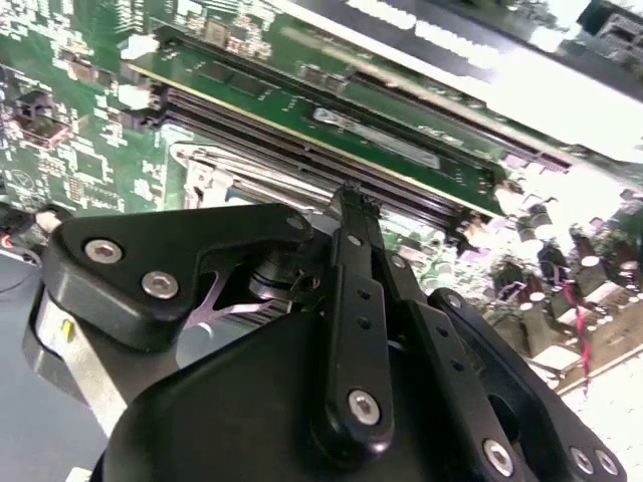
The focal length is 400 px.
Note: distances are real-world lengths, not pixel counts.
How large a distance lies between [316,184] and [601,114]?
118 millimetres

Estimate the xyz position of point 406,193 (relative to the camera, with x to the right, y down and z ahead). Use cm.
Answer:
(3.7, -1.9, 16.9)

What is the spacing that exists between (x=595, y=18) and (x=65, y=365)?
0.535ft

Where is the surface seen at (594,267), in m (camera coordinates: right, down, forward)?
(0.123, 0.013, 0.177)

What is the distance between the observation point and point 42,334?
0.250ft

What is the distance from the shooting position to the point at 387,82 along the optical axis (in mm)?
137

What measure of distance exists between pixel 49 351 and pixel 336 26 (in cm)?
8.3

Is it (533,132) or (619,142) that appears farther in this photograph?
(533,132)

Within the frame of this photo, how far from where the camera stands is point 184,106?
0.165 meters

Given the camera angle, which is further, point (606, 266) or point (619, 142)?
point (606, 266)

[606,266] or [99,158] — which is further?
[99,158]

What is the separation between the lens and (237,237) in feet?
0.310

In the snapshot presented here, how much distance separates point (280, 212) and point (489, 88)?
6.1 cm

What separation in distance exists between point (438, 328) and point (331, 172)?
96 mm

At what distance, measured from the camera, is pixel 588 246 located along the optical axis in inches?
6.68

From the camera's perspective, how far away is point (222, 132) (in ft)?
0.546

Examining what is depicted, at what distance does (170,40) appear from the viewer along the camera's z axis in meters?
0.142

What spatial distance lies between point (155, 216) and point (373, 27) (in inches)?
2.31

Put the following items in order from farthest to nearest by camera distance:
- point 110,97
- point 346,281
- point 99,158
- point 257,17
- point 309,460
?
point 99,158 → point 110,97 → point 257,17 → point 346,281 → point 309,460

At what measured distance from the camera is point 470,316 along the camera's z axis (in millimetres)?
114

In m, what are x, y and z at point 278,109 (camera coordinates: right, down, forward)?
(-0.014, -0.043, 0.134)

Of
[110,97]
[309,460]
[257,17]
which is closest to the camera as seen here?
[309,460]

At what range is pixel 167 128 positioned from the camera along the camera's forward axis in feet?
0.575
